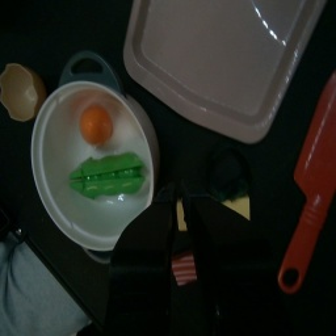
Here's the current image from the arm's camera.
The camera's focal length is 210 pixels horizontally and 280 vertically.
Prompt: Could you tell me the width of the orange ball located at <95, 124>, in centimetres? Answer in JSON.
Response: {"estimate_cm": 3.2}

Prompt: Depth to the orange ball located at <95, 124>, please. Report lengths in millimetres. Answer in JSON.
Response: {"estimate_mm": 211}

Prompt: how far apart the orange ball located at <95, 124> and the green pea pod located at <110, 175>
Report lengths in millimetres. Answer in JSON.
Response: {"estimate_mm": 43}

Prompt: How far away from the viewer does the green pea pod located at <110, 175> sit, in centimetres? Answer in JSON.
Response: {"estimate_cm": 21.4}

